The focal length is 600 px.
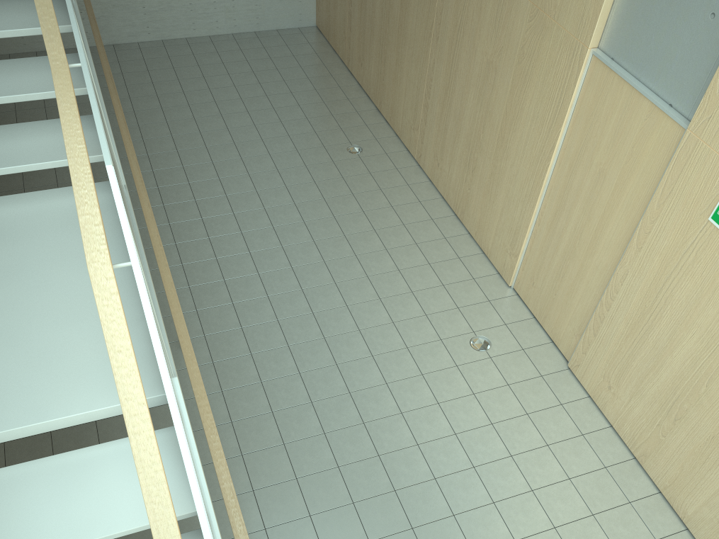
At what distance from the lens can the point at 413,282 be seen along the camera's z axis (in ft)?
19.4

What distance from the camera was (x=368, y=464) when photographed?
14.0ft

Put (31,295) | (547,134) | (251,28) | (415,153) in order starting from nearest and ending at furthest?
(31,295), (547,134), (415,153), (251,28)

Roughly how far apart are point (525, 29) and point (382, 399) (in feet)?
9.84

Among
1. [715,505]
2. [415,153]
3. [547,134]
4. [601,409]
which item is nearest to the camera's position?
[715,505]

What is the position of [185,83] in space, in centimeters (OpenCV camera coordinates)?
(-219, -222, 857)

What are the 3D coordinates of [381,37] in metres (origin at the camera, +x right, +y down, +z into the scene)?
(0.25, -2.52, 7.94)

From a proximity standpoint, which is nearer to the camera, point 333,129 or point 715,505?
point 715,505

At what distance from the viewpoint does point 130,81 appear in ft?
27.9

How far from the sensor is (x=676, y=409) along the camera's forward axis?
13.2ft

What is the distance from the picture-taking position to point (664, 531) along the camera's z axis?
396cm

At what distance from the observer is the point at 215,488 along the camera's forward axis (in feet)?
13.2

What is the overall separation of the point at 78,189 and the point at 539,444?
141 inches

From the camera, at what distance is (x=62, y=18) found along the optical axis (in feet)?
14.7

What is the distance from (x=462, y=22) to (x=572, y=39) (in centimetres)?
161

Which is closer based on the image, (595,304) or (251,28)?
(595,304)

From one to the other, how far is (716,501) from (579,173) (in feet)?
8.36

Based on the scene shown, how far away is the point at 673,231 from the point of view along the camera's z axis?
158 inches

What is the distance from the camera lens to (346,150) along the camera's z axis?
7.61 metres

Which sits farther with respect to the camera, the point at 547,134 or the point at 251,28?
the point at 251,28

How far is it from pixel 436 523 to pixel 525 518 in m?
0.65

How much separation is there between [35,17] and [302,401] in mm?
3026

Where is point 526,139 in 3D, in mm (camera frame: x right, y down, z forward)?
(1361, -1000, 5419)
